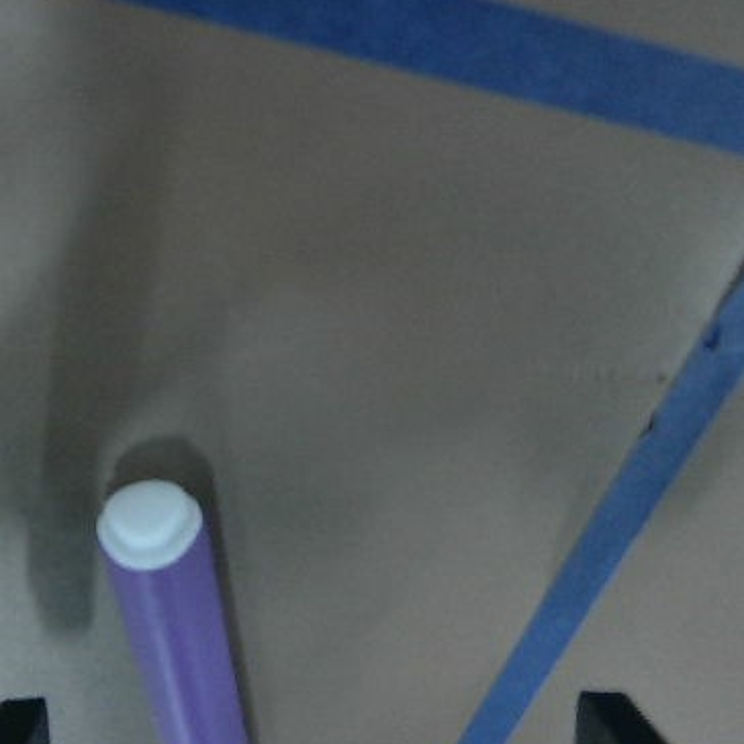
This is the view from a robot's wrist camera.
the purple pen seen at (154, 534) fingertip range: 0.050 metres.
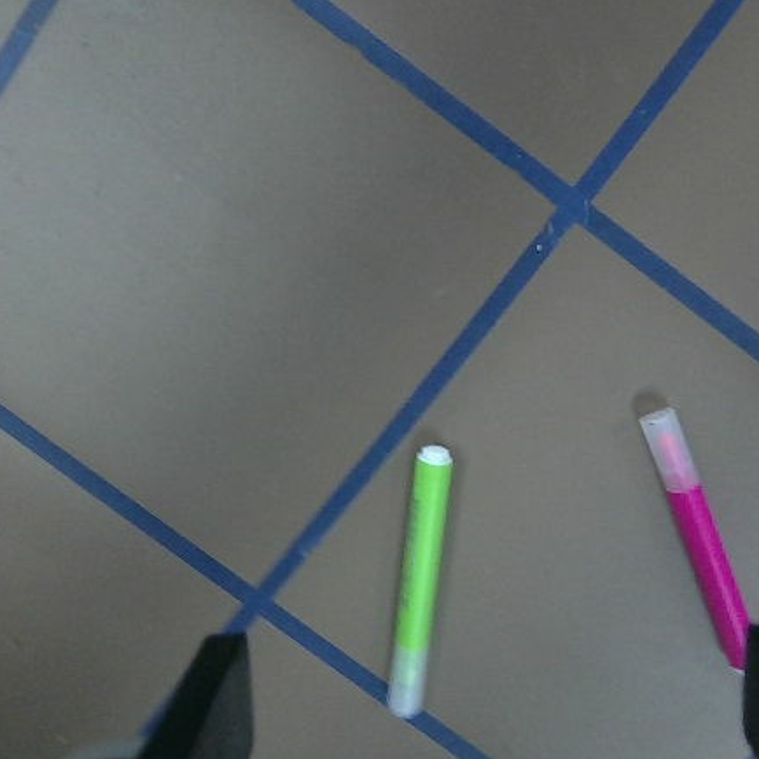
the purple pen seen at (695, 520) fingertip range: 0.228 metres.
